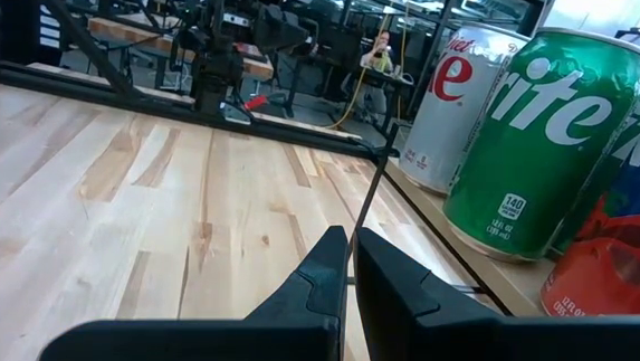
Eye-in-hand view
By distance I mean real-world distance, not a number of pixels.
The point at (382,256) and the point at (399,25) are 4735 millimetres apart.
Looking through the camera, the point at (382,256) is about 83 millimetres away.
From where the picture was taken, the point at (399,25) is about 4333 millimetres away.
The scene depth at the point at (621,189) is 148 millimetres.
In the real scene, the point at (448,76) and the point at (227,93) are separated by 580 millimetres, point to point.
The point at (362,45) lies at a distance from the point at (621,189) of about 4298 millimetres.
